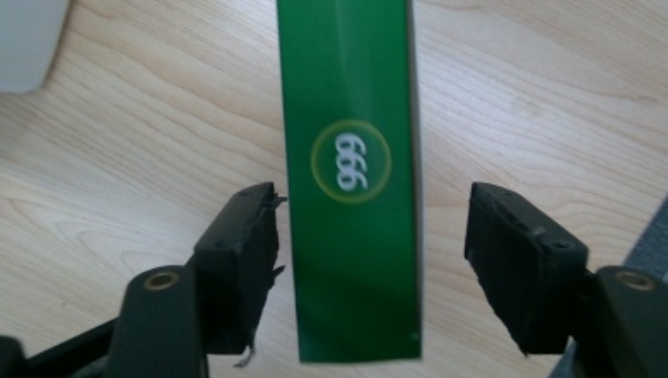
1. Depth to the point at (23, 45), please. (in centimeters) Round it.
Approximately 21 centimeters.
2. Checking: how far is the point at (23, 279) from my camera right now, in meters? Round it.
It's roughly 0.24 meters from the lens.
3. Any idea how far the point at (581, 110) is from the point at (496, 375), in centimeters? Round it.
Close to 17 centimeters.
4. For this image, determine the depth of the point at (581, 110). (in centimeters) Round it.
The point at (581, 110) sits about 21 centimeters away.
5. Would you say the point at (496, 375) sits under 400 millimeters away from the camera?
yep
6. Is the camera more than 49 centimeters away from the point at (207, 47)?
nope
